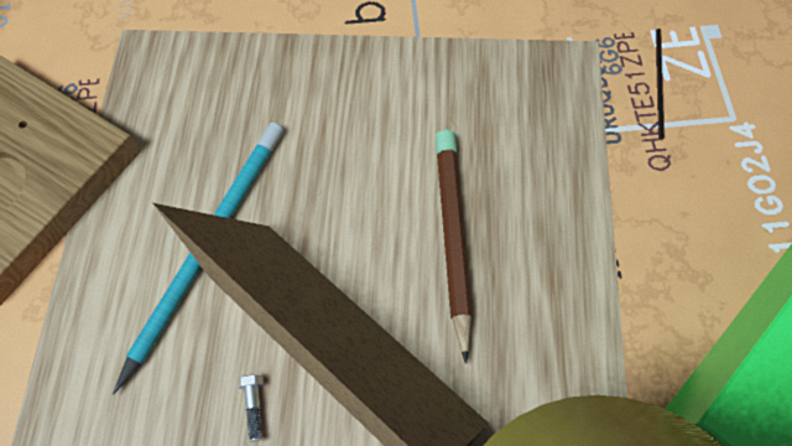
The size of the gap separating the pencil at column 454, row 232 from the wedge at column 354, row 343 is 12 millimeters.
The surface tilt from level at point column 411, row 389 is 66°.
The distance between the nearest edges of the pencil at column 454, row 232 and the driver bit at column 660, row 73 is 99 millimeters.
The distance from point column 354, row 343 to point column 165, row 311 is 96 millimeters.
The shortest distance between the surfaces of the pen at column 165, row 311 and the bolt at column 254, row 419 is 41 millimeters.
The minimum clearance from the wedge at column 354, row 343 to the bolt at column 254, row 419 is 14 millimeters.
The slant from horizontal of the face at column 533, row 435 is 64°.
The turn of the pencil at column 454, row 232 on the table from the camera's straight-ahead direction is 1°.
